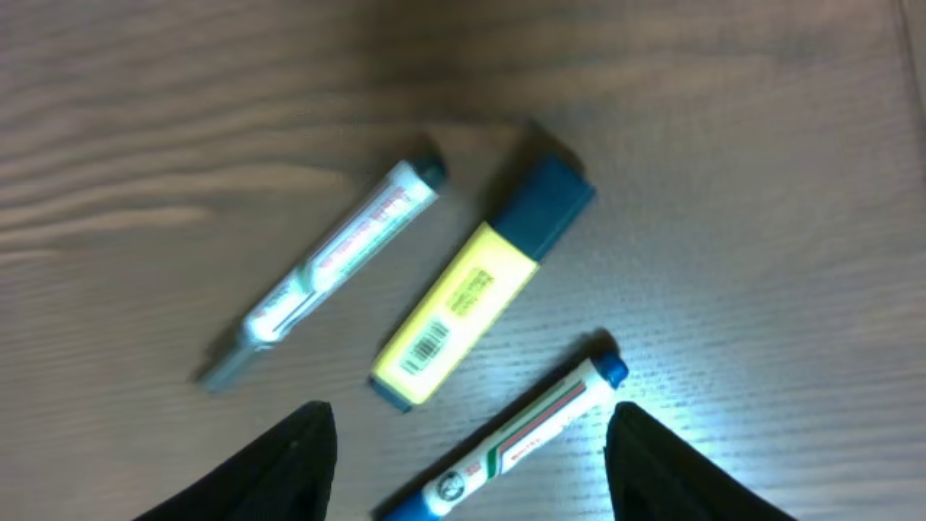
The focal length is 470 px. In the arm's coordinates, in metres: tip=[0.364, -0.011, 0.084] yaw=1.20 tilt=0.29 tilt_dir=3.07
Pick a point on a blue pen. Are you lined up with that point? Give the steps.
Blue pen: pixel (586, 388)
Spot straight below the gripper: (483, 314)
Offset right in the picture: about 0.039 m
Offset up in the picture: about -0.029 m
Picture right, in the arm's axes = (cos(yaw), sin(yaw)) = (cos(1.20), sin(1.20)) = (0.362, 0.932)
Picture up, in the arm's axes = (-sin(yaw), cos(yaw)) = (-0.932, 0.362)
Move = offset right * picture right + offset up * picture up = 0.039 * (0.362, 0.932) + (-0.029) * (-0.932, 0.362) = (0.041, 0.026) m
Target = tip + move = (0.364, -0.011) + (0.041, 0.026) = (0.405, 0.015) m
Length of the move = sqrt(0.041^2 + 0.026^2) = 0.049 m
Lined up (within 0.02 m)? 0.049 >= 0.02, so no
